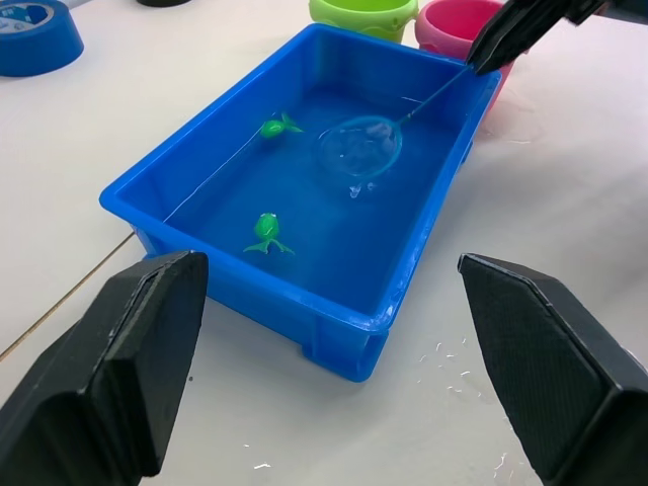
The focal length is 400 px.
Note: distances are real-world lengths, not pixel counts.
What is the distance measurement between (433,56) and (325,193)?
0.525 feet

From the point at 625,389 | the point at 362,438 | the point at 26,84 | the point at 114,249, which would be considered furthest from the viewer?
the point at 26,84

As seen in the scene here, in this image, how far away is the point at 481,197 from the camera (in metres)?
0.35

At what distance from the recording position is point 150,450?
2.52 inches

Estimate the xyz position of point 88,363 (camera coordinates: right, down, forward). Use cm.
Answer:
(-3.2, 1.6, 5.5)

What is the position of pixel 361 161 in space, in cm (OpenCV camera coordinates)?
(3.5, -7.5, 35.0)

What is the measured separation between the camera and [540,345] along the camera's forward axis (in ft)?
0.22

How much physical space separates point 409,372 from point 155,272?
20.8 cm

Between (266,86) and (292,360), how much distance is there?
0.743 feet

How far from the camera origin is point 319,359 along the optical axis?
9.50 inches

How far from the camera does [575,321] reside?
0.06 m

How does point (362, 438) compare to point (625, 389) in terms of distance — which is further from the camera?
point (362, 438)

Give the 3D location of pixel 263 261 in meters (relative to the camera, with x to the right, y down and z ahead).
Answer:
(-0.041, 0.010, 0.279)

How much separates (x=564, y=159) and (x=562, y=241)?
0.11 m

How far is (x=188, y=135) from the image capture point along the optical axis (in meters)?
0.27

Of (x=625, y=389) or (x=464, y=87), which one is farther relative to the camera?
(x=464, y=87)

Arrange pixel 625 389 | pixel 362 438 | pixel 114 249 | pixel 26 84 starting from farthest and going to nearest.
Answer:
pixel 26 84
pixel 114 249
pixel 362 438
pixel 625 389

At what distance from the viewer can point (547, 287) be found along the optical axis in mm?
72

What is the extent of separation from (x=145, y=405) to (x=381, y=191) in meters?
0.28

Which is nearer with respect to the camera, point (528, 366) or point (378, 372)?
point (528, 366)

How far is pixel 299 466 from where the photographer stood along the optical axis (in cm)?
21.5

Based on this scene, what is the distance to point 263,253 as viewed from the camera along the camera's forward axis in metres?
0.28

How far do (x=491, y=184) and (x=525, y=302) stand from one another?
321 mm
